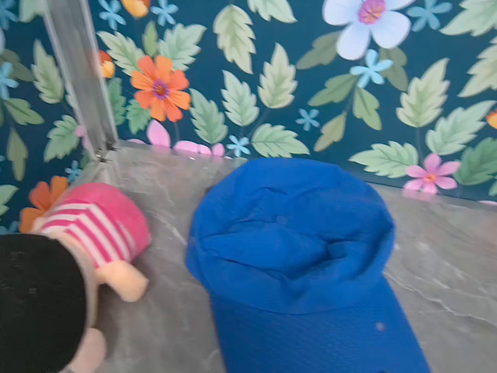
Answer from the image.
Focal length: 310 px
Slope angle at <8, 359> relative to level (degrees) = 59
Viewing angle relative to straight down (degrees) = 52
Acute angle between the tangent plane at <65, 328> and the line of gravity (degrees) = 25
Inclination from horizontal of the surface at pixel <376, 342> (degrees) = 20
